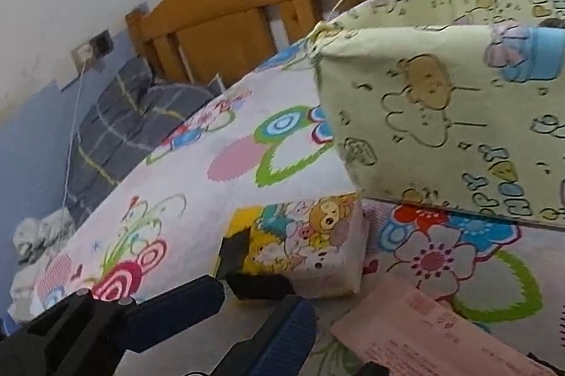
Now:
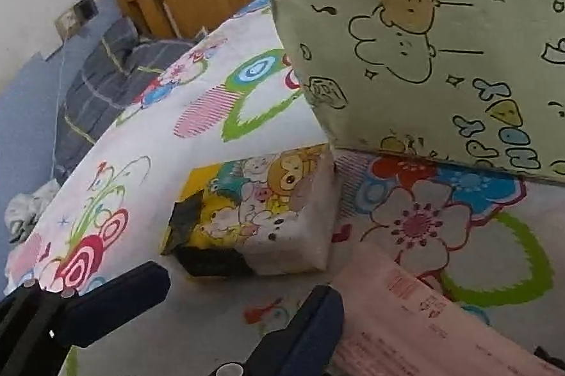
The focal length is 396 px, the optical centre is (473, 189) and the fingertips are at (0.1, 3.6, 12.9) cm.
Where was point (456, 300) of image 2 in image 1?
[465, 317]
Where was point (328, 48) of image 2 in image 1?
[363, 117]
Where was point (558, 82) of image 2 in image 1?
[543, 147]
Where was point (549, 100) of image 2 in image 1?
[537, 161]
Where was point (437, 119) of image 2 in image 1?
[449, 176]
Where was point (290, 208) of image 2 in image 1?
[331, 244]
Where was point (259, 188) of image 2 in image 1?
[302, 227]
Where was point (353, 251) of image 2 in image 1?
[380, 280]
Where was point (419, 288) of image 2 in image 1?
[436, 307]
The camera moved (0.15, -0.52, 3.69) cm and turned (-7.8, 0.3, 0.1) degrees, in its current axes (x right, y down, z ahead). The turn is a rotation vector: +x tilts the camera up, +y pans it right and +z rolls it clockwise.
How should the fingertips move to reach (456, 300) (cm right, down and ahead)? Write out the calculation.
Match in image 1: (465, 317)
Lens distortion: too large to triangulate
Depth ~ 12.8 cm
Right of the camera = (x - centre x) * depth / focal length = (456 - 473) * 12.8 / 396 = -0.5 cm
Down from the camera = (y - centre y) * depth / focal length = (300 - 189) * 12.8 / 396 = 3.6 cm
Offset = (right, down, depth) - fingertips = (-0.5, 3.6, 12.8) - (0.1, 3.6, 12.9) = (-0.6, 0.0, -0.1) cm
If I closed now, would that point be between the fingertips? yes
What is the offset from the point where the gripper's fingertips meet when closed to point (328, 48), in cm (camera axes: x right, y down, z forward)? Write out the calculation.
Match in image 1: (363, 117)
Lens distortion: too large to triangulate
Depth ~ 12.6 cm
Right of the camera ~ -5.1 cm
Down from the camera ~ -5.0 cm
Offset = (right, down, depth) - fingertips = (-5.1, -5.0, 12.6) - (0.1, 3.6, 12.9) = (-5.2, -8.6, -0.3) cm
If I closed now, would that point be between the fingertips? no
